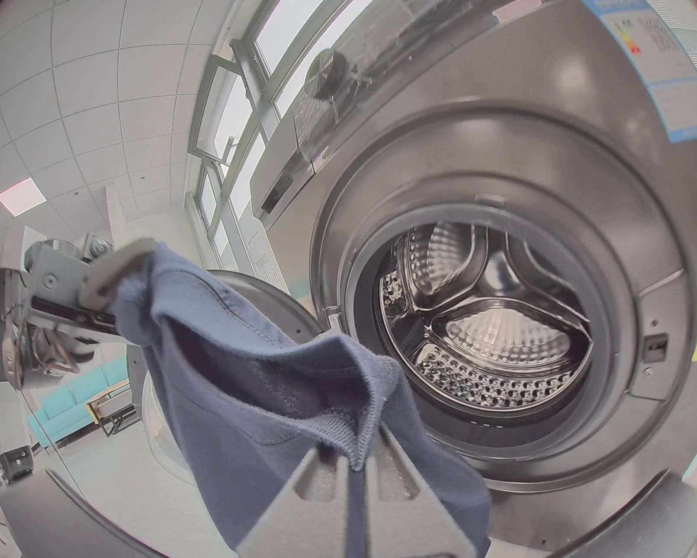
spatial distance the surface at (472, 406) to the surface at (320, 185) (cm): 39.1
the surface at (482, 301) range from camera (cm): 44.7
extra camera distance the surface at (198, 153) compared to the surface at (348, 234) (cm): 210.4
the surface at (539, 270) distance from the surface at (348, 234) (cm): 35.6
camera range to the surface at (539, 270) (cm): 33.5
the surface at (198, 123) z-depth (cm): 204.8
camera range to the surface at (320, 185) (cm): 26.9
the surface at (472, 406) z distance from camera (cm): 29.2
